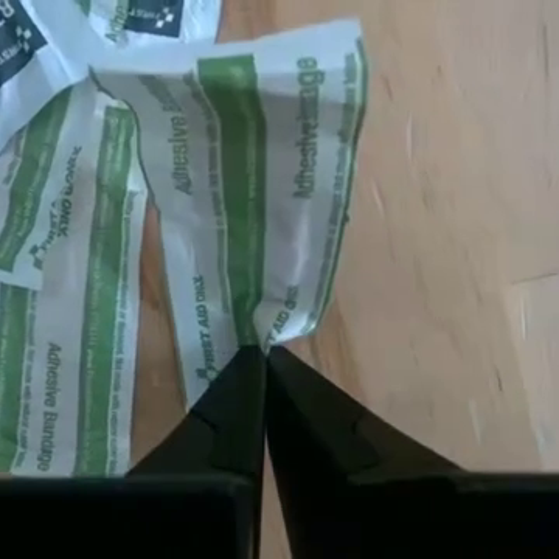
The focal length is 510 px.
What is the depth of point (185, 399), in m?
0.099
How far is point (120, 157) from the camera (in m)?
0.096
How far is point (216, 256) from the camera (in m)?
0.100
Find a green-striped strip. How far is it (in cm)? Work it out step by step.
Location: (44, 129)
Opposite edges: (3, 269), (52, 99)
Apparent span = sqrt((52 - 3)**2 + (269 - 99)**2) = 177 px
True span ~ 3.3 cm
Depth = focal length * true span / apparent span = 510 * 3.3 / 177 = 9.5 cm
